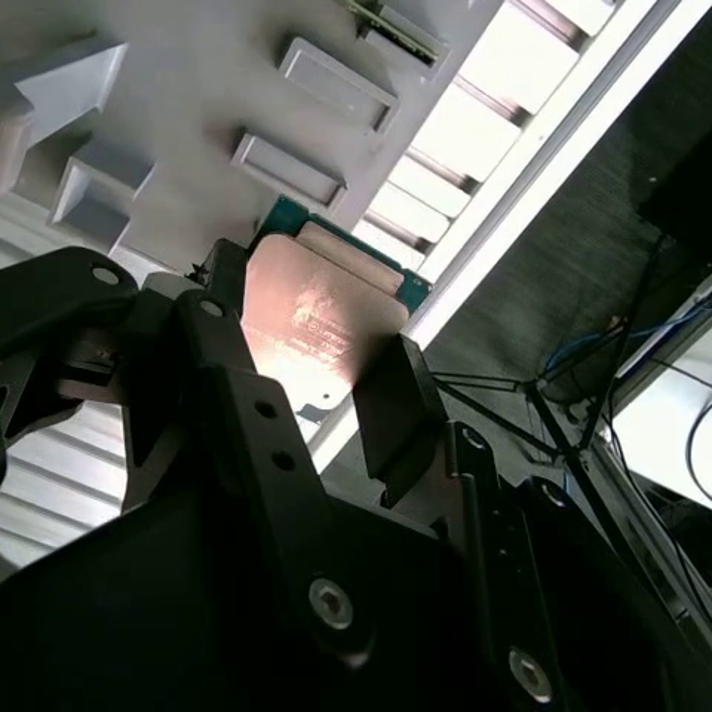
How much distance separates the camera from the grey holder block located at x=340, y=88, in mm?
268
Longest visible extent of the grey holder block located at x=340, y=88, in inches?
2.2
